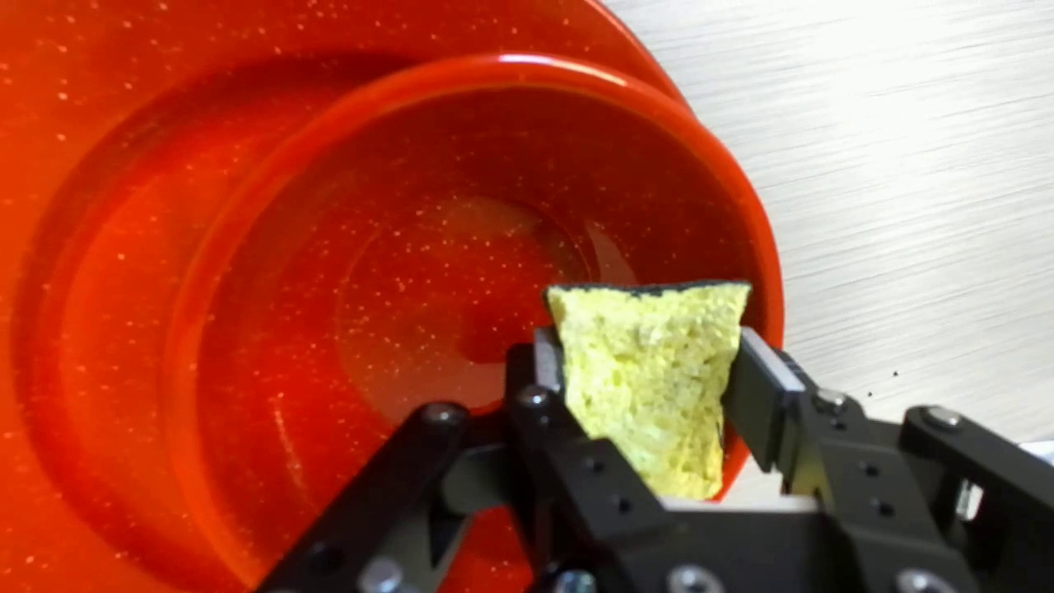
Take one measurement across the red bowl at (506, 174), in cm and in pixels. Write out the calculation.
Physical span: about 15.7 cm
Edges: (163, 401), (721, 145)
Apparent span = sqrt((721 - 163)^2 + (401 - 145)^2) = 614 px
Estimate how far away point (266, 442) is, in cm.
18.5
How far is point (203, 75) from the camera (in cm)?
15.3
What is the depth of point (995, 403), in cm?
29.5
